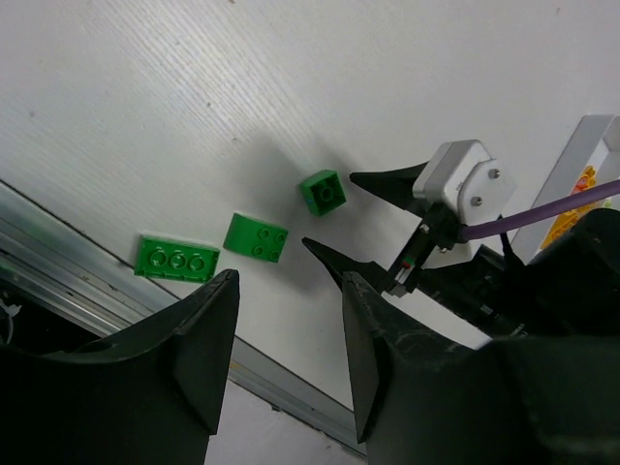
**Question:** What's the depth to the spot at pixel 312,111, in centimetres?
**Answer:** Roughly 34.3 centimetres.

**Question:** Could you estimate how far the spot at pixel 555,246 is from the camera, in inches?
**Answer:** The spot at pixel 555,246 sits about 9.1 inches away.

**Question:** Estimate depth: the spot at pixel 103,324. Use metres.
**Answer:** It's roughly 0.309 metres from the lens.

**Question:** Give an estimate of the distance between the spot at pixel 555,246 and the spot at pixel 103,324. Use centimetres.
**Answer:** 33.4 centimetres

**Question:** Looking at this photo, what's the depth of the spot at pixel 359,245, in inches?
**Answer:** The camera is 16.1 inches from the spot at pixel 359,245.

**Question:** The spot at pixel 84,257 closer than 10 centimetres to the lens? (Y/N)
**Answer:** N

